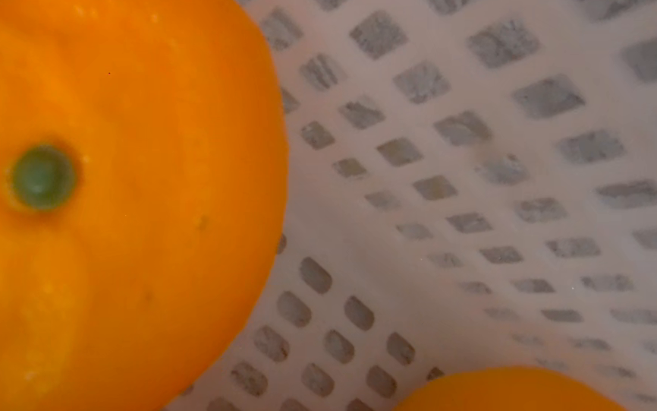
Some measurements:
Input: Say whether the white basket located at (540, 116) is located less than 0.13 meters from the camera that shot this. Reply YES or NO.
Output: YES
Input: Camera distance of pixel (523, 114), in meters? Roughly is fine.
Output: 0.09 meters
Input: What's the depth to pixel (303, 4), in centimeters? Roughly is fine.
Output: 8 centimeters
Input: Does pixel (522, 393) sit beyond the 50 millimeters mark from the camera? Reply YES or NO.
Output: YES
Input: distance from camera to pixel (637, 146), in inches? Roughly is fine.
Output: 3 inches
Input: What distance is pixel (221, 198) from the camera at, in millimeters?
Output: 61 millimeters
